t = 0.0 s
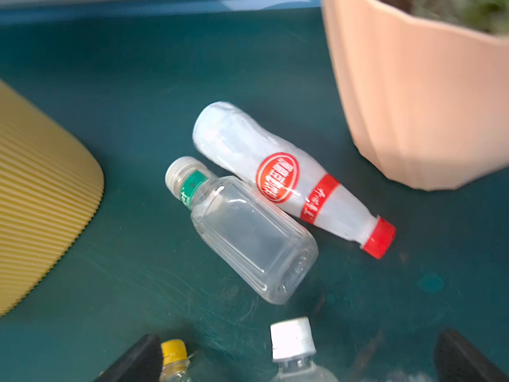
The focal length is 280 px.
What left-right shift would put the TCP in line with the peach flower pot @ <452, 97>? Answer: Right: 0.079 metres
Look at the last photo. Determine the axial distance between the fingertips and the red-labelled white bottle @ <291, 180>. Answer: 0.156 metres
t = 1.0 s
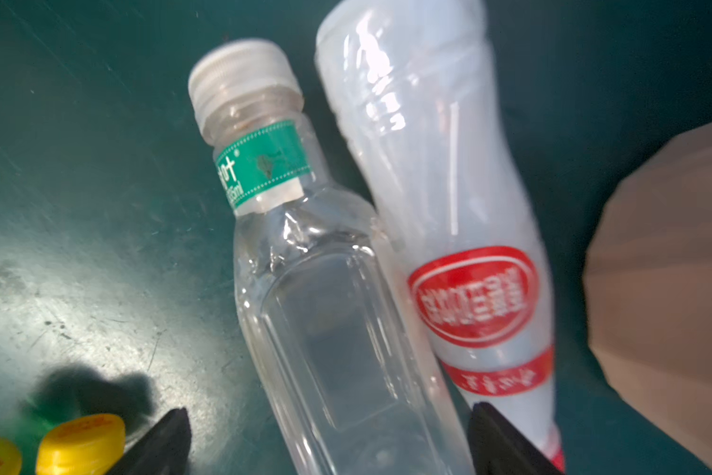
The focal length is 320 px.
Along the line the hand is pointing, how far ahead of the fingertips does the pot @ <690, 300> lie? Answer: 0.029 metres
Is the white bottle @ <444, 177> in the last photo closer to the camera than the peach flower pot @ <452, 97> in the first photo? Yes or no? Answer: Yes
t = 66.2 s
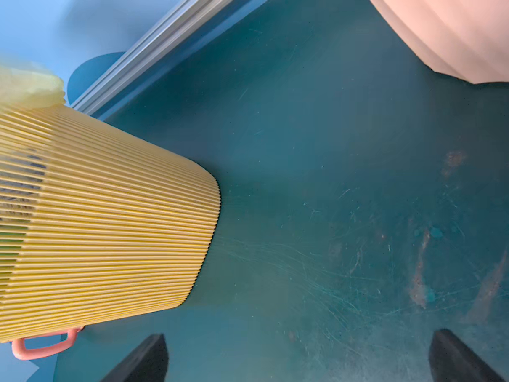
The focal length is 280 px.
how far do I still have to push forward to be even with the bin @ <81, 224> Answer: 0.161 metres
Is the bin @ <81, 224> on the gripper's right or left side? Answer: Left
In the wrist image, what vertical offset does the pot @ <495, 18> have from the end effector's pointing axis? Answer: Up: 0.093 metres
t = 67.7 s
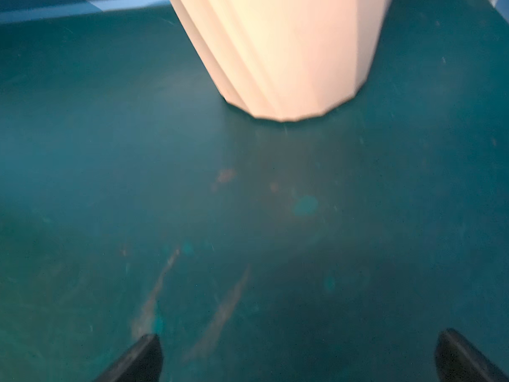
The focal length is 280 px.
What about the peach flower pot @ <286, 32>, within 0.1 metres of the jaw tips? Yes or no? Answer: No
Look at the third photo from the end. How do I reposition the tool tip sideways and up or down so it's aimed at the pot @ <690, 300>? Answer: Right: 0.132 metres, then up: 0.019 metres
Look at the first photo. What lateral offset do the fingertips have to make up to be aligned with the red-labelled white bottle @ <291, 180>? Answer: Right: 0.004 metres
